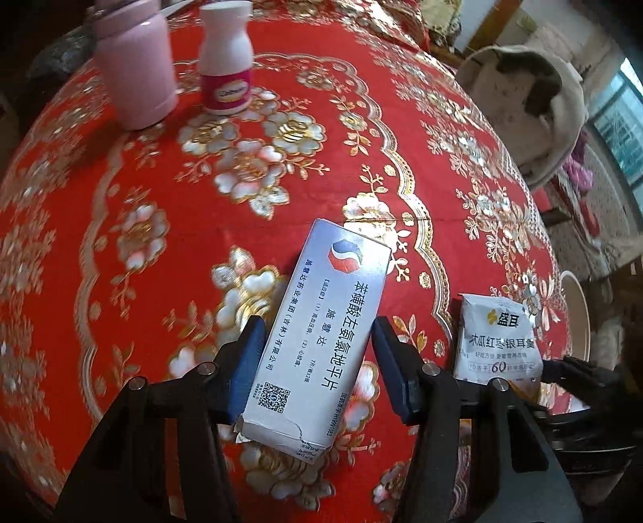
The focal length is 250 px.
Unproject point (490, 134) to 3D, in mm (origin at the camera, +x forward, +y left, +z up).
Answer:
(299, -287, 215)

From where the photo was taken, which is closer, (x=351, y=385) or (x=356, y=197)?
(x=351, y=385)

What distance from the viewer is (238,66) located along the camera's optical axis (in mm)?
145

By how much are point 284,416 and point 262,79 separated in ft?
1.006

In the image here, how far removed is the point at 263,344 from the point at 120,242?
127mm

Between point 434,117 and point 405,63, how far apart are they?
0.600 ft

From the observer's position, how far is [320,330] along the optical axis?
11.2 cm

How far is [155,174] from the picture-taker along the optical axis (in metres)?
0.156

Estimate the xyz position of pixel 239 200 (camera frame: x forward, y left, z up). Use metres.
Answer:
(0.162, 0.054, 0.043)

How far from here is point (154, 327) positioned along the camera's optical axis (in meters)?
0.123

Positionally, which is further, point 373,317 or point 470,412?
point 373,317

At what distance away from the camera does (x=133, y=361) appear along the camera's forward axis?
0.112 m

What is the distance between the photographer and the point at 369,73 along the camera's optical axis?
10.65 inches

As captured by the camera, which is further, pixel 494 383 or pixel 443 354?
pixel 443 354

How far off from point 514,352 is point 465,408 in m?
0.125

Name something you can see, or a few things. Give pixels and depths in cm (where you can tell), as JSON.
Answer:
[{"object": "beige cushioned seat", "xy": [535, 109]}, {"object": "pale pink metal flask", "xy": [135, 68]}, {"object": "magenta label", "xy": [226, 90], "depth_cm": 16.1}]

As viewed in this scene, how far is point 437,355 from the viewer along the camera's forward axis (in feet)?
0.504

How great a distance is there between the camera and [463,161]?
240 millimetres
